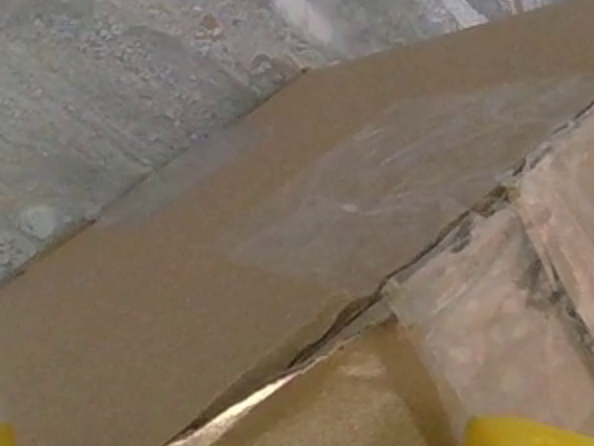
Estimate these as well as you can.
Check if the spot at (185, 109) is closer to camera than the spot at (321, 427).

no

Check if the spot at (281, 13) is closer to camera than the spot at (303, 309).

no

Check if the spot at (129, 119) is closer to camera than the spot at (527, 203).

no

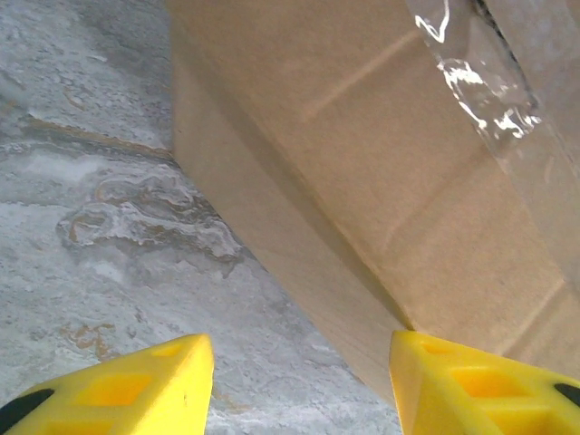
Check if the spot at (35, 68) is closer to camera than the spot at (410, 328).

no

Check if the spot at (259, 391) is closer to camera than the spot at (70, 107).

no

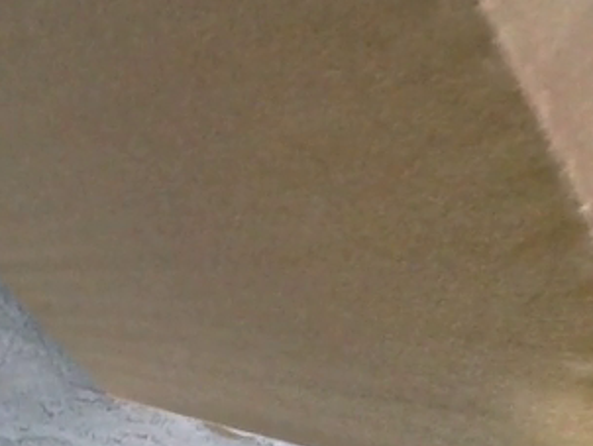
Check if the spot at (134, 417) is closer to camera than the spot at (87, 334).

no

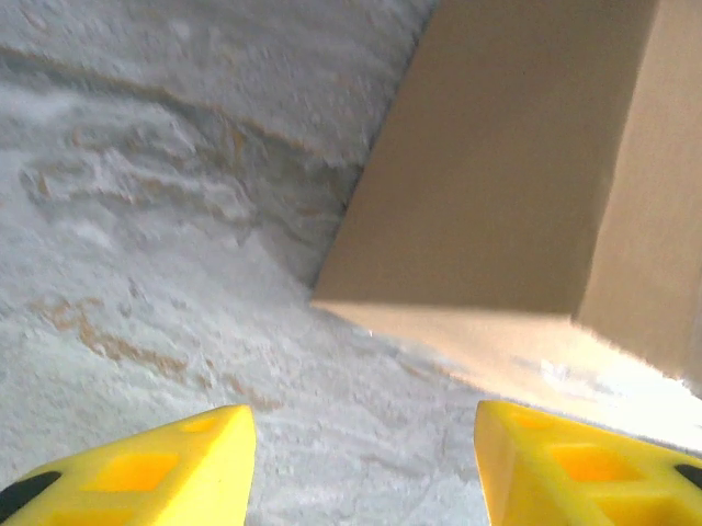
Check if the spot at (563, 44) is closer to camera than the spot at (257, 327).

yes

